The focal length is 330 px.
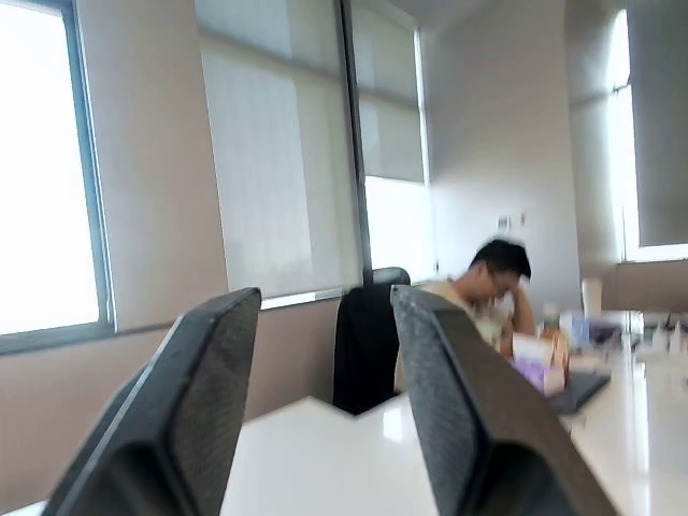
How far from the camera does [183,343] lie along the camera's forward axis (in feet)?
0.216

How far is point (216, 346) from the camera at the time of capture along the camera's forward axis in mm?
69

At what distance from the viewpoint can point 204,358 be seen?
6.4 cm

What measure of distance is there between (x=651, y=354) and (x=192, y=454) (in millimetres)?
1408

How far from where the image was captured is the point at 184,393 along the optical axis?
57mm

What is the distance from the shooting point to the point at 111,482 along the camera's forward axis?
0.048m

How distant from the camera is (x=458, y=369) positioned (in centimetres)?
6.0

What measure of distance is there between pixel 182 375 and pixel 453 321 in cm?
5.5

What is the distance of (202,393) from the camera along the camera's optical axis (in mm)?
63

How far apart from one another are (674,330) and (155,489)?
1.383m

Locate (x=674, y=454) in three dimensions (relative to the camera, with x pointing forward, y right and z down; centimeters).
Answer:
(54.6, 58.2, 30.5)

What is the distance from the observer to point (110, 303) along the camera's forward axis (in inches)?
47.27

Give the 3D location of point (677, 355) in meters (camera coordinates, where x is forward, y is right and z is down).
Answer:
(0.947, 1.005, 0.231)

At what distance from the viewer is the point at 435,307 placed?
0.245 ft

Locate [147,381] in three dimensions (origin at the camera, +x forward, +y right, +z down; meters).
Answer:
(0.059, -0.034, 0.019)

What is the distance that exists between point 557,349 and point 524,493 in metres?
1.013
